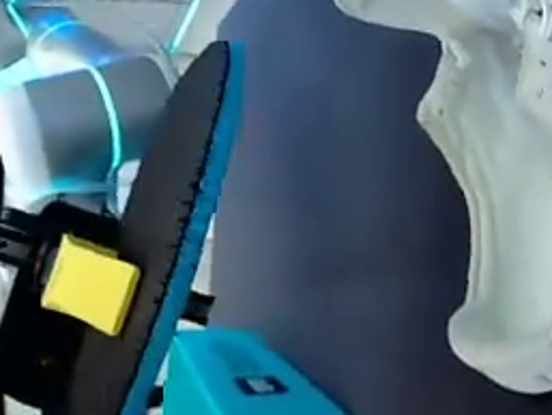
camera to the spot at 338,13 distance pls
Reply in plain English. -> Around 51.3 cm.
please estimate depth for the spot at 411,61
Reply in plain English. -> The camera is 39.4 cm from the spot at 411,61.
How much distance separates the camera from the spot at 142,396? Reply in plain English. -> Somewhere near 9.4 cm.
